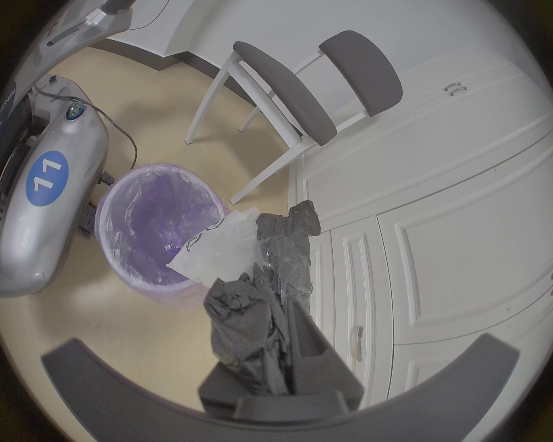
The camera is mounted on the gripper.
The camera is separated from pixel <339, 350> by 359mm.
The camera is separated from pixel <180, 104> by 544mm.
The camera is separated from pixel <191, 159> by 535mm.
The camera is separated from pixel <294, 150> by 374mm.
The camera is separated from pixel <308, 220> by 109mm.
The camera is separated from pixel <189, 251> by 119mm.
A string stretched from pixel <364, 191> to pixel <191, 159> would measure 694mm.
The vector from pixel <189, 251> to pixel <294, 150> has a length of 356mm.
